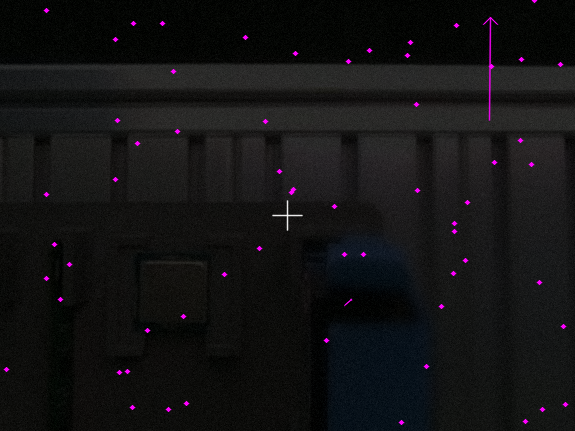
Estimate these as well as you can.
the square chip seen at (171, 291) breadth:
34 millimetres.
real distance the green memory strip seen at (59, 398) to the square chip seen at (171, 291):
71 millimetres.
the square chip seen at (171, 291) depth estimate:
315 millimetres.
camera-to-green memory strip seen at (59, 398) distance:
307 millimetres.
